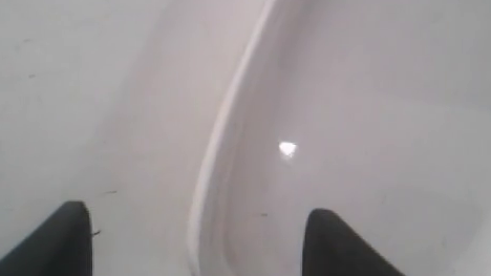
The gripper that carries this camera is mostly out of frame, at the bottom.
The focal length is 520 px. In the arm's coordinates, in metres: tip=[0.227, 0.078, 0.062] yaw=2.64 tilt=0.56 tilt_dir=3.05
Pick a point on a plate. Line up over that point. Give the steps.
Plate: at (380, 113)
Where the gripper would land: (107, 198)
Offset right in the image ~ 0.136 m
Offset up in the image ~ 0.025 m
Image right, in the arm's axes = (cos(yaw), sin(yaw)) = (cos(2.64), sin(2.64)) = (-0.877, 0.481)
Image up, in the arm's axes = (-sin(yaw), cos(yaw)) = (-0.481, -0.877)
Move = offset right * image right + offset up * image up = 0.136 * (-0.877, 0.481) + 0.025 * (-0.481, -0.877) = (-0.131, 0.043) m
New position = tip + move = (0.227, 0.078) + (-0.131, 0.043) = (0.096, 0.121) m
Distance to move = sqrt((-0.131)**2 + 0.043**2) = 0.138 m
Lined up before moving (within 0.02 m)? 0.138 >= 0.02, so no
